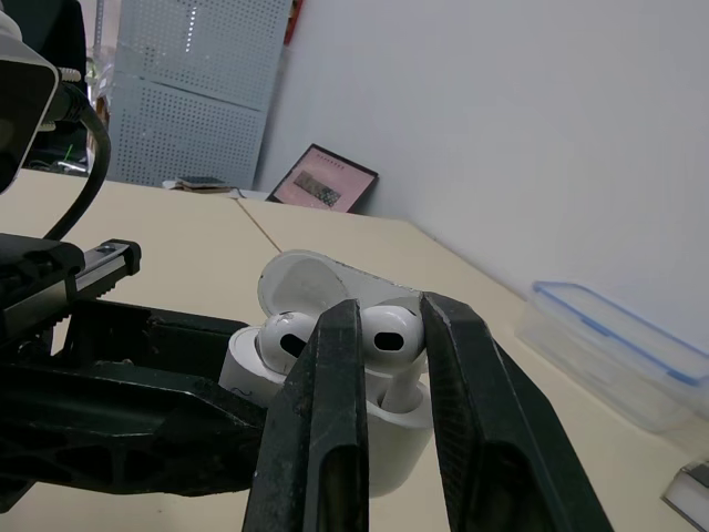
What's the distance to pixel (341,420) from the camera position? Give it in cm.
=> 6.1 centimeters
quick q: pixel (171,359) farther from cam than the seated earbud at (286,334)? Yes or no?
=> yes
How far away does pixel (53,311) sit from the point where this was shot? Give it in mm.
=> 125 millimeters
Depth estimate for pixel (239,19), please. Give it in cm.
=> 121.3 centimeters
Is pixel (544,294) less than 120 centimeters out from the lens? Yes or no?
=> yes
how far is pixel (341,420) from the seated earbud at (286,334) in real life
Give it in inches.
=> 1.8 inches
